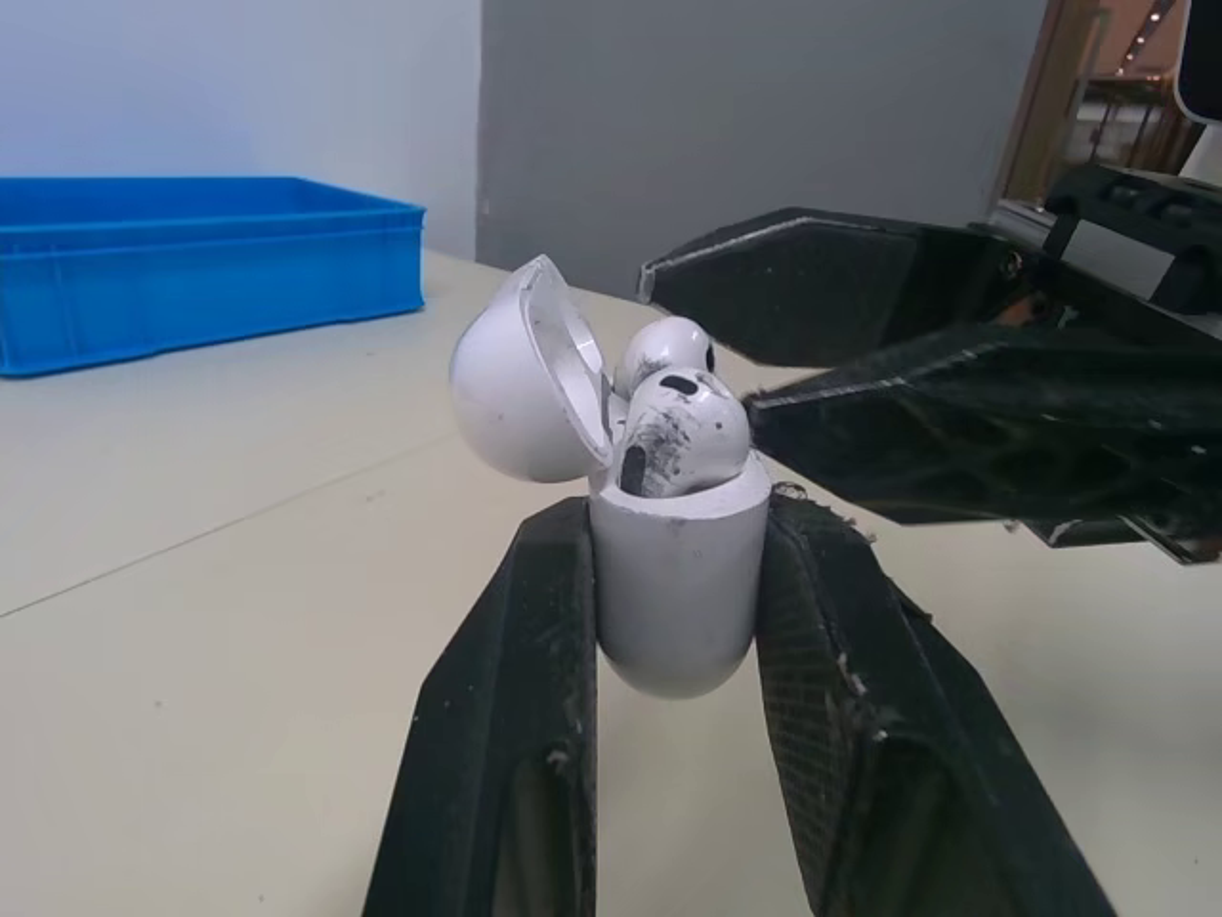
Suppose the camera sits at the origin with axes x right, y down, z forward. Where, in cm, is the earbud? Answer: (0.7, -0.2, 7.9)
Using a camera-centered coordinate system with x right, y down, z forward, where is the lid, in cm? Answer: (-0.9, -0.9, 8.1)
